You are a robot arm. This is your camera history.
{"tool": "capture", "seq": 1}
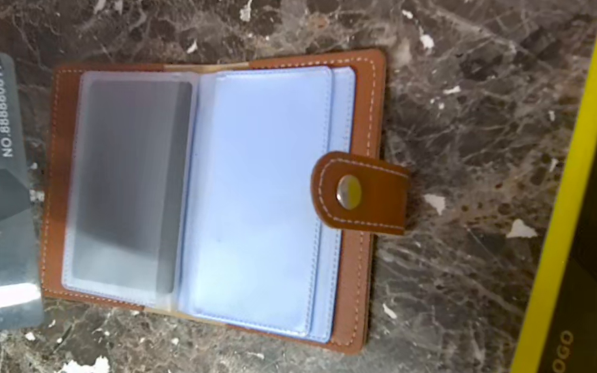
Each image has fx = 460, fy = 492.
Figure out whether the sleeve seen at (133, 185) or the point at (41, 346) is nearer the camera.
Pretty sure it's the sleeve seen at (133, 185).
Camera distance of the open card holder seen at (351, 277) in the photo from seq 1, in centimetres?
About 16.6 cm from the camera.
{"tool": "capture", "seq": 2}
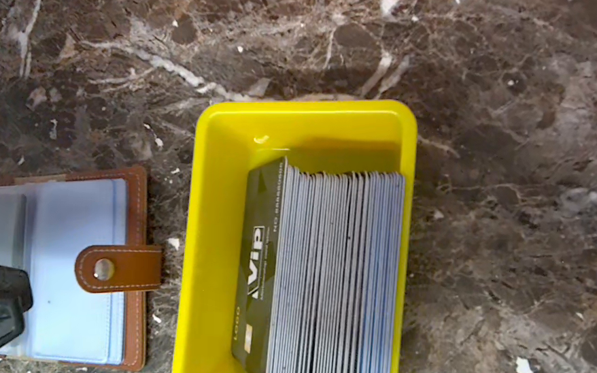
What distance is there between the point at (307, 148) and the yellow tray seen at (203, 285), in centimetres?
My estimate is 7.6 cm.
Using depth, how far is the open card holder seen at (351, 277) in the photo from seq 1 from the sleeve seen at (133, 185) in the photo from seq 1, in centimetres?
About 10.3 cm, straight-line.
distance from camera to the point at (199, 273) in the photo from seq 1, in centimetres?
Maybe 18.8 cm.
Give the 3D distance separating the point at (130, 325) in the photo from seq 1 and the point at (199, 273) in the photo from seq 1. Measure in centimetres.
Looks like 5.3 cm.
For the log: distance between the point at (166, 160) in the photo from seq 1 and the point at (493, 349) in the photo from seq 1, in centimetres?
Straight line: 14.3 cm.
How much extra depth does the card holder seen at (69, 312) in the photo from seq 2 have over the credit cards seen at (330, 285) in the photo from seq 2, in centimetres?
Close to 8.0 cm.
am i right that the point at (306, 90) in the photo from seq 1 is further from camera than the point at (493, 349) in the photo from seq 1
Yep
